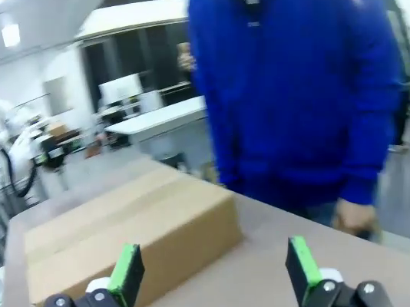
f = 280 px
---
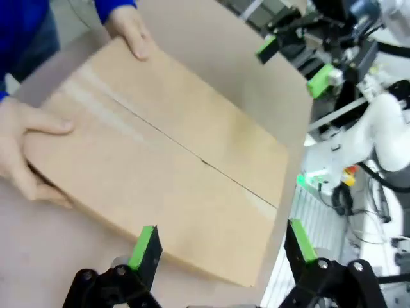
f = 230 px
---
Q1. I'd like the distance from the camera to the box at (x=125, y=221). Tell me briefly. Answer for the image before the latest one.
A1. Approximately 0.43 metres.

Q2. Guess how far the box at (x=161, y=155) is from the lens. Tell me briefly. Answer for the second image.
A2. The depth is 0.28 metres.

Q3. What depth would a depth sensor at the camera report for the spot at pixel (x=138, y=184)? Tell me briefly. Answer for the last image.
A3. 0.25 metres from the camera.

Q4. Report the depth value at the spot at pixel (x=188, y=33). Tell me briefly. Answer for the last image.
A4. Roughly 0.53 metres.

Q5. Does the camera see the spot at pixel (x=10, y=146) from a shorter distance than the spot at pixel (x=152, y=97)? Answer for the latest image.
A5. yes

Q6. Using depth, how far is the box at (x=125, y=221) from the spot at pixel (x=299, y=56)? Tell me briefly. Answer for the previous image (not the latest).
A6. 0.41 metres

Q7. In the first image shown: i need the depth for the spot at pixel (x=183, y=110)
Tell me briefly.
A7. The depth is 2.05 metres.

